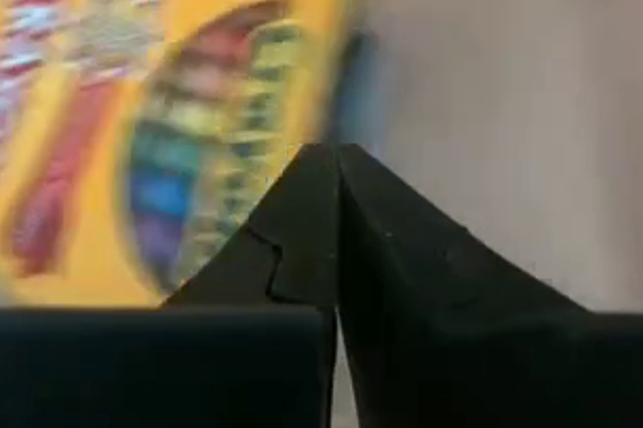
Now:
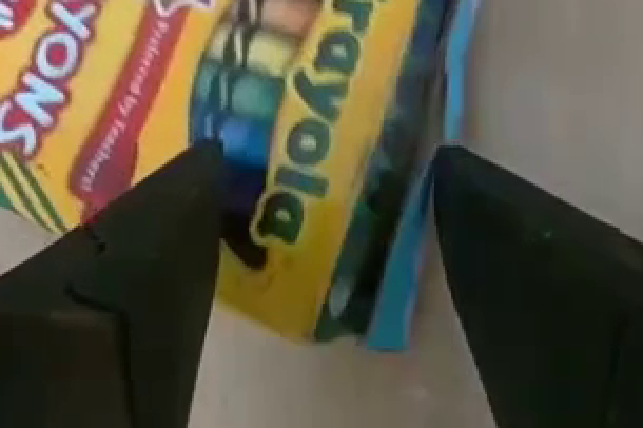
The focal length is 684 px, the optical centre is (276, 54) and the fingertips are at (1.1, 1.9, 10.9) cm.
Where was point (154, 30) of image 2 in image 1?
[85, 97]
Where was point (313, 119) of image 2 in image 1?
[237, 172]
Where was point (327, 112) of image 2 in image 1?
[250, 166]
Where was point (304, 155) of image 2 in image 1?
[231, 206]
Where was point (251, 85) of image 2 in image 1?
[180, 145]
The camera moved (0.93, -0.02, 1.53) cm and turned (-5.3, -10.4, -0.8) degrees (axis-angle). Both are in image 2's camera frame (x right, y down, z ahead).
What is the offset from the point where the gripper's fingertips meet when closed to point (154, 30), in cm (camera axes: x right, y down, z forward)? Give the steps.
Same point in image 1: (85, 97)
Lens distortion: small
Corrected for the turn = (85, 97) rotated by (5.3, 10.4, 0.8) degrees = (214, 31)
Shift in x = 214 - 154 = 60 px
Pixels from centre = 214 - 276 = -62 px
Depth = (focal length * move right - pixels from centre * move ahead) / shift = (684 * 0.93 - (-62) * 1.53) / 60 = (636.12 - (-94.86)) / 60 = 730.98 / 60 = 12.2 cm
Right of the camera = (x - centre x) * depth / focal length = (154 - 276) * 12.2 / 684 = -2.2 cm
Down from the camera = (y - centre y) * depth / focal length = (30 - 54) * 12.2 / 684 = -0.4 cm
From the fingertips = (right, down, depth) - fingertips = (-2.2, -0.4, 12.2) - (1.1, 1.9, 10.9) = (-3.3, -2.3, 1.3) cm
Between the fingers? no
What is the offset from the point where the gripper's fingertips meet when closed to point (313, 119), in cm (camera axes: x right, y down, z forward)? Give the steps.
Same point in image 1: (237, 172)
Lens distortion: small
Corrected for the turn = (237, 172) rotated by (5.3, 10.4, 0.8) degrees = (360, 108)
Shift in x = 360 - 313 = 47 px
Pixels from centre = 360 - 276 = 84 px
Depth = (focal length * move right - pixels from centre * move ahead) / shift = (684 * 0.93 - 84 * 1.53) / 47 = (636.12 - 128.52) / 47 = 507.6 / 47 = 10.8 cm
Right of the camera = (x - centre x) * depth / focal length = (313 - 276) * 10.8 / 684 = 0.6 cm
Down from the camera = (y - centre y) * depth / focal length = (119 - 54) * 10.8 / 684 = 1.0 cm
From the fingertips = (right, down, depth) - fingertips = (0.6, 1.0, 10.8) - (1.1, 1.9, 10.9) = (-0.5, -0.9, -0.1) cm
Between the fingers? yes
